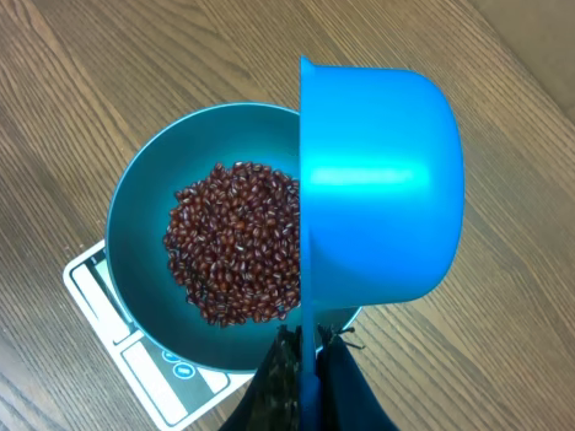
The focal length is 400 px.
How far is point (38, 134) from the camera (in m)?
0.335
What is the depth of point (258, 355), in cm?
25.2
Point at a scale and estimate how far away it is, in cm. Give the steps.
Position in the image: (179, 388)
Edge pixels: (64, 274), (212, 407)
Span in the image = √((212 - 64)² + (407 - 274)²) = 199 px
Real span ≈ 15.2 cm
Depth = focal length · real span / span in the image = 400 · 15.2 / 199 = 30.6 cm
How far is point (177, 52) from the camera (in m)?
0.370
